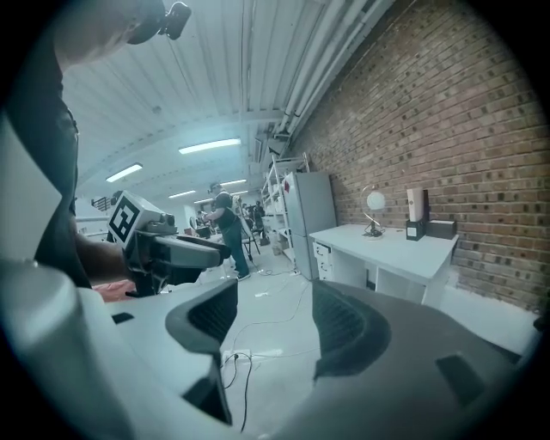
Question: Order pixel 304,290 and pixel 308,302 by distance to the camera: which is closest?
Answer: Pixel 308,302

Question: Pixel 244,264 from pixel 308,302, distance?
Answer: 4.2 ft

Question: By how much does the camera's distance to pixel 236,218 exceed its distance to pixel 320,184?
Answer: 1.6 ft

Question: camera to pixel 192,131 longer than camera to pixel 277,260?
Answer: No

Question: What's the distance between pixel 236,218 and pixel 304,290?
Answer: 5.0 ft

